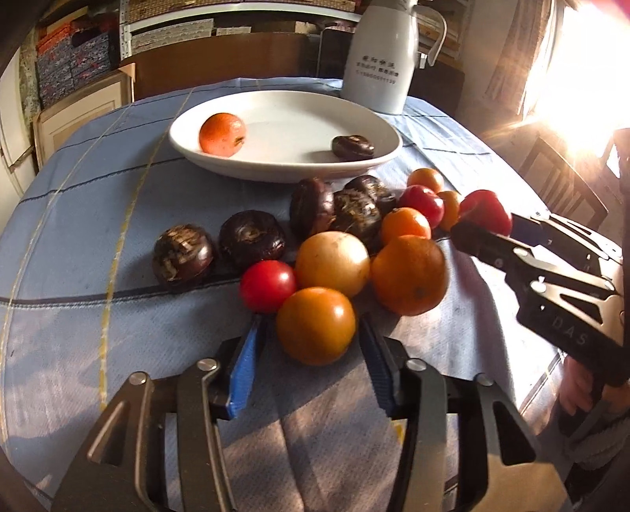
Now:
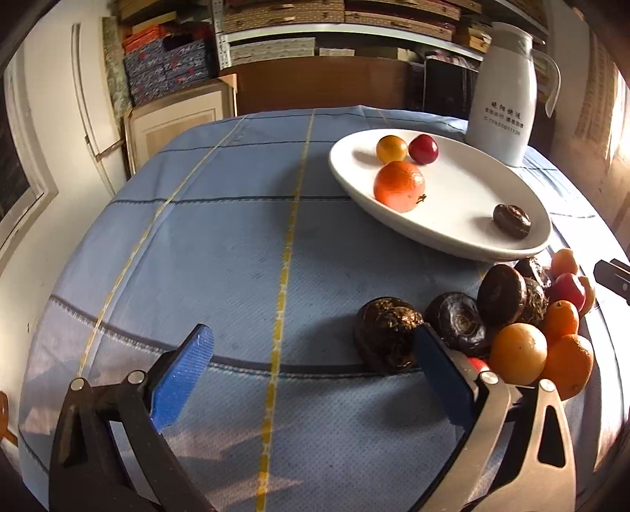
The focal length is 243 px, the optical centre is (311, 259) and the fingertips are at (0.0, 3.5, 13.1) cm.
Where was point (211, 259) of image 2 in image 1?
[80, 227]
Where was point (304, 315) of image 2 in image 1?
[133, 252]
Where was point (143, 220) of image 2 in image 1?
[40, 211]
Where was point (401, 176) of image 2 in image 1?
[215, 124]
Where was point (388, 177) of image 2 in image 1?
[206, 128]
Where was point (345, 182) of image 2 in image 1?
[174, 141]
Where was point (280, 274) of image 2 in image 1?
[123, 225]
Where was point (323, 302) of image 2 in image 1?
[149, 239]
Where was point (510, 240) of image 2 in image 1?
[341, 163]
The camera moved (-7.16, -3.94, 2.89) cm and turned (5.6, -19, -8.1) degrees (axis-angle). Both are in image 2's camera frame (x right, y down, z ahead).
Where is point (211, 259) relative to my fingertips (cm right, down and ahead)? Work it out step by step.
Match in image 1: (80, 227)
Lens distortion: too large to triangulate
Estimated depth ≈ 18.4 cm
Right of the camera ≈ -8.1 cm
Down from the camera ≈ 0.0 cm
From the fingertips = (right, down, depth) - fingertips = (-8.1, 0.0, 18.4) - (0.0, 3.5, 13.1) = (-8.1, -3.5, 5.3) cm
If I closed now, would that point be between the fingertips? no
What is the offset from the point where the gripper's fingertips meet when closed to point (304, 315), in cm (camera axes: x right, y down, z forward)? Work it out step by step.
Match in image 1: (133, 252)
Lens distortion: too large to triangulate
Estimated depth ≈ 14.9 cm
Right of the camera = (x - centre x) × depth / focal length = (304 - 311) × 14.9 / 243 = -0.4 cm
Down from the camera = (y - centre y) × depth / focal length = (315 - 259) × 14.9 / 243 = 3.4 cm
From the fingertips = (right, down, depth) - fingertips = (-0.4, 3.4, 14.9) - (0.0, 3.5, 13.1) = (-0.4, -0.1, 1.8) cm
If I closed now, would that point be between the fingertips? no
